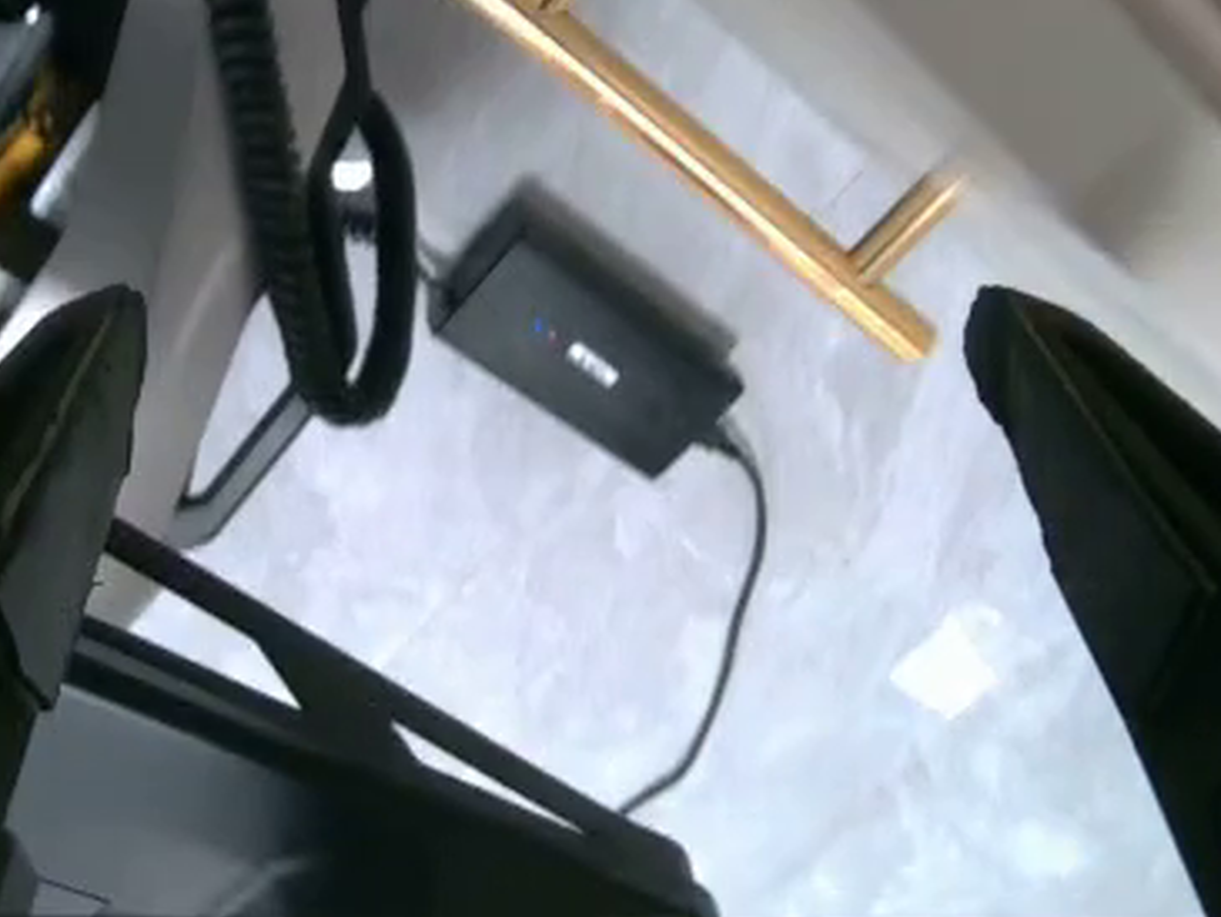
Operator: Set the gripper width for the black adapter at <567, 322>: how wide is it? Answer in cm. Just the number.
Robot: 12.4
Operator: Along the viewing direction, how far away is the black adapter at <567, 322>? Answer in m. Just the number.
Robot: 0.773
